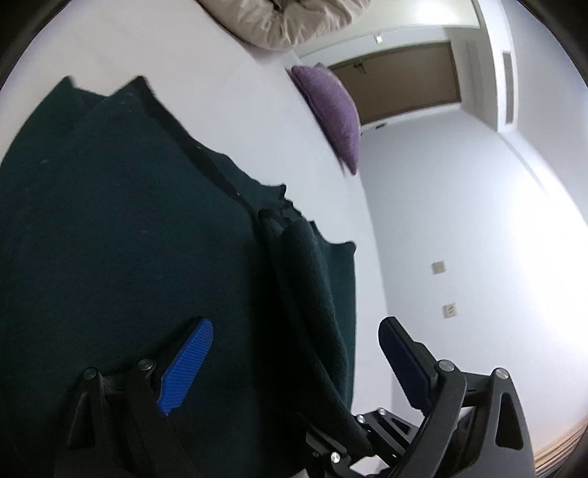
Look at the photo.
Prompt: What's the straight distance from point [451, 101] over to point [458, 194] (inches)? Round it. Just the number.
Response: 59

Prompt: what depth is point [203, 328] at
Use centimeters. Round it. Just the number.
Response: 11

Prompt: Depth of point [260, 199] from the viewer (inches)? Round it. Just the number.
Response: 9

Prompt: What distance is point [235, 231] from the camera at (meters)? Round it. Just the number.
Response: 0.17

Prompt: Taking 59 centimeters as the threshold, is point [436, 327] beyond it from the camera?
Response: Yes.

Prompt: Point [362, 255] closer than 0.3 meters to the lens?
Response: No.

